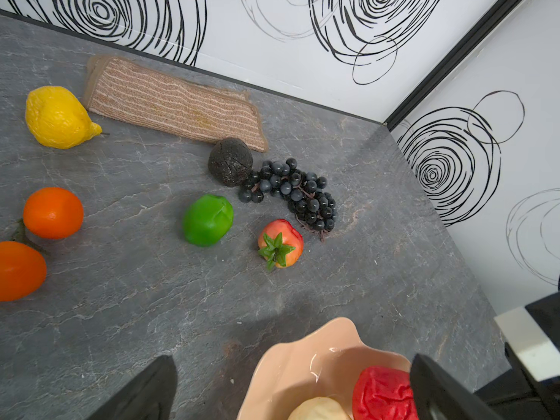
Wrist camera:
Query: Turn the image upside down: which of the pebbly loose lemon or the round orange near (52, 213) would now appear higher?
Result: The round orange
Query: One person says the longer orange near (3, 271) is left of the glossy green lime in the camera view; another says right. Which word did the correct person use: right or left?
Result: Left
Query: If I'm looking into the lens and want the glossy green lime moved next to the round orange near (52, 213), do I move it to my right or left?
Result: Right
Query: Turned a quarter turn clockwise, would the rough dark avocado sit above the pebbly loose lemon in the picture?
Result: No
Query: Which of the longer orange near (3, 271) or the glossy green lime would a ball rolled straight from the camera at constant speed hit first, if aimed at each in turn?
Result: The longer orange
